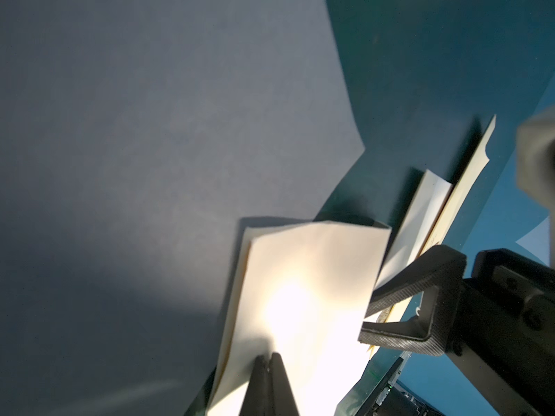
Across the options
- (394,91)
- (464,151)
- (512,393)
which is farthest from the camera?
(464,151)

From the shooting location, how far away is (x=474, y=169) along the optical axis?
0.741 feet

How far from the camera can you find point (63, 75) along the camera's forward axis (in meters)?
0.030

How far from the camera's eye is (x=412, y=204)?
144 mm

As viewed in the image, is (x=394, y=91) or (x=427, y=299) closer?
(x=394, y=91)

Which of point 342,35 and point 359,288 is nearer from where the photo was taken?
point 342,35

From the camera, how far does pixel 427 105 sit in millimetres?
112

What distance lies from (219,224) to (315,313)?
66 millimetres

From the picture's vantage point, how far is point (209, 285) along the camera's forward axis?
2.33 inches

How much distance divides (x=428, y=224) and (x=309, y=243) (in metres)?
0.159

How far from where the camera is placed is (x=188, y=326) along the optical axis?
5.9cm

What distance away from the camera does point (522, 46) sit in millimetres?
188

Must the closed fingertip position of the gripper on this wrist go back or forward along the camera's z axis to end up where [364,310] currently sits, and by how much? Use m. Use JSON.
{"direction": "forward", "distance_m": 0.041}

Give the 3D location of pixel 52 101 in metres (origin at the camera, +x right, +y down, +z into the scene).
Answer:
(-0.029, -0.013, 0.030)

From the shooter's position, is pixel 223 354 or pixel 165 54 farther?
pixel 223 354

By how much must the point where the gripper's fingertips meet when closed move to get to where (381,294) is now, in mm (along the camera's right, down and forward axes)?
(67, -6, 51)

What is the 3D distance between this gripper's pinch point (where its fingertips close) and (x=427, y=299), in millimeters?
108

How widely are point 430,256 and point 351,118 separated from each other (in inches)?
4.45

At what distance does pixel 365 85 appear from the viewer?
7.5 cm

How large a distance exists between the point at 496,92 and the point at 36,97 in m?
0.260

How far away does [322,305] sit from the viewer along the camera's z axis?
10.1 centimetres

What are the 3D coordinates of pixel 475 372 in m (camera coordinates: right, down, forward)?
(0.115, 0.090, 0.134)

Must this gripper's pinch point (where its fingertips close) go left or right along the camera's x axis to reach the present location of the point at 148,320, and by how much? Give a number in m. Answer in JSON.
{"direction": "left", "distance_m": 0.026}

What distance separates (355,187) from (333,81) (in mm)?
41

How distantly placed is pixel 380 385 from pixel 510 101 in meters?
0.498

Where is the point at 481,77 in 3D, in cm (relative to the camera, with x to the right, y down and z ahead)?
(12.2, -7.3, 15.0)

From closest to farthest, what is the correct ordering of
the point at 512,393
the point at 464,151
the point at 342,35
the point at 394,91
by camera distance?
the point at 342,35 < the point at 394,91 < the point at 512,393 < the point at 464,151
